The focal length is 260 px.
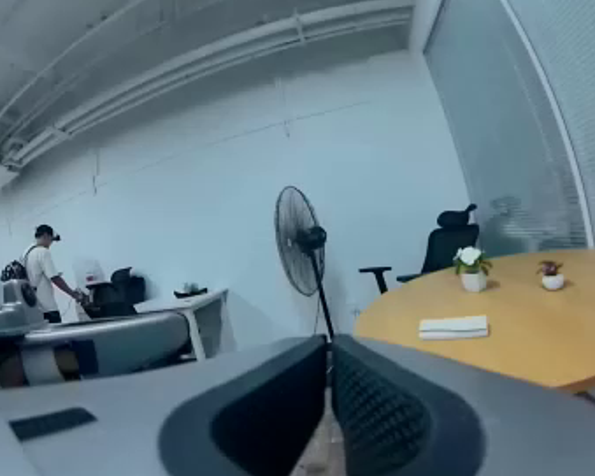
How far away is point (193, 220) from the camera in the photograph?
259.1 centimetres

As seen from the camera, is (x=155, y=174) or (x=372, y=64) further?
(x=155, y=174)

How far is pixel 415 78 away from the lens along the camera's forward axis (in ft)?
6.70

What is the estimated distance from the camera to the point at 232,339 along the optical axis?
251.7 cm

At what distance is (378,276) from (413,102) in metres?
1.59

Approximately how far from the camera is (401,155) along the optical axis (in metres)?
2.10

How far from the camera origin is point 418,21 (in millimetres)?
1629

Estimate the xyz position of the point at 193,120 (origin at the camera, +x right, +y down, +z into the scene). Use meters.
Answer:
(-1.132, -1.221, 2.599)

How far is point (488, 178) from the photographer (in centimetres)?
144.2

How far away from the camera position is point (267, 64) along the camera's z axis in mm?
2400

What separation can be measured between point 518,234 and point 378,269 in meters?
0.96

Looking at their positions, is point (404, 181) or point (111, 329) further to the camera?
point (404, 181)

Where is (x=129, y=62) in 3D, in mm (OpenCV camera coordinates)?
(-2041, -1960, 2478)

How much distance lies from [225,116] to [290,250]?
1.60 m

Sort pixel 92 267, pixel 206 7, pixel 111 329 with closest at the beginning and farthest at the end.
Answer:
pixel 111 329 → pixel 206 7 → pixel 92 267

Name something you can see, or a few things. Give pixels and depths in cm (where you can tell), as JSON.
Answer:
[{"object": "standing fan", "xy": [301, 234], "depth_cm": 188.2}, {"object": "case", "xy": [455, 327], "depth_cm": 56.4}, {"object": "table", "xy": [578, 327]}]

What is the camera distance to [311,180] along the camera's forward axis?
230.7cm

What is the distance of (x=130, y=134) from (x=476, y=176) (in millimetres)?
3607
